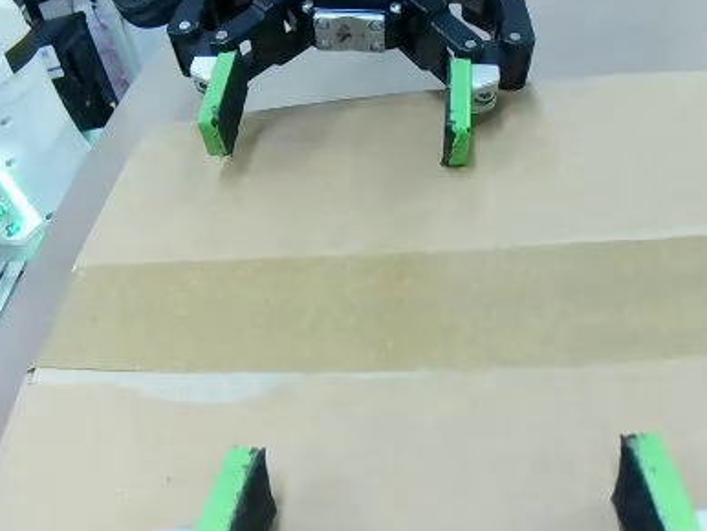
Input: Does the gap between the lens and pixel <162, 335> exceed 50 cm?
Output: no
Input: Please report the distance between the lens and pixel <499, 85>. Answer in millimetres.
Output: Its depth is about 275 mm.
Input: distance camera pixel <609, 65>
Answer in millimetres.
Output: About 450 mm.
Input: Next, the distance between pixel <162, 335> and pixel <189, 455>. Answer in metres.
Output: Close to 0.048 m.
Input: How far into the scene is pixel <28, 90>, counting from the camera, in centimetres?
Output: Looks like 67.3 cm.
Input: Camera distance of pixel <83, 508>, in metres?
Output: It's roughly 0.162 m from the lens.
